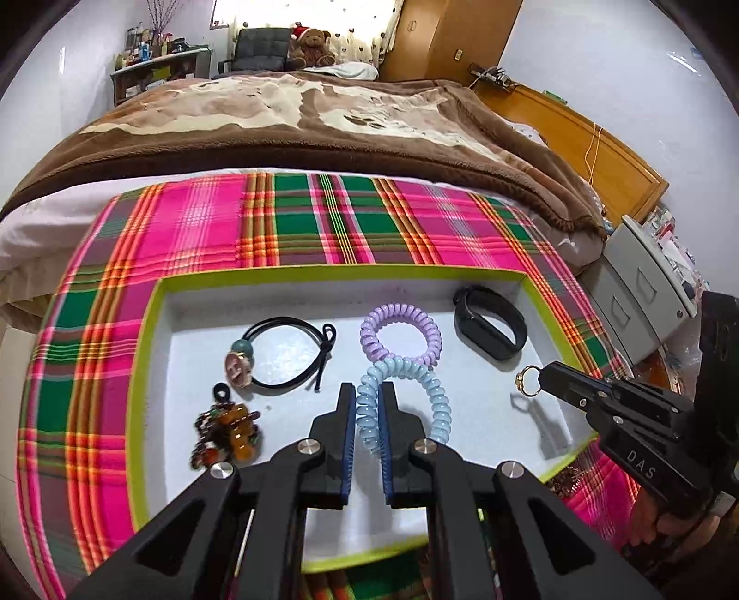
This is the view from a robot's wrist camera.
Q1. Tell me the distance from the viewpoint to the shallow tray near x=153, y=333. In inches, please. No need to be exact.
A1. 5 in

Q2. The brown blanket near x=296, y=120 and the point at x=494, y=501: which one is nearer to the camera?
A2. the point at x=494, y=501

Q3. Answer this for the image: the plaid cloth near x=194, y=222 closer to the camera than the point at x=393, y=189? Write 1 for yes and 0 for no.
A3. 1

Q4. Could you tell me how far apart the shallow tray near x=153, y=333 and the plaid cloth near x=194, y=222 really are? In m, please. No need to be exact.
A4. 0.13 m

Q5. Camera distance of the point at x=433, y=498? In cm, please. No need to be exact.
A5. 6 cm

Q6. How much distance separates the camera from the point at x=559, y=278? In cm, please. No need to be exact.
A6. 30 cm

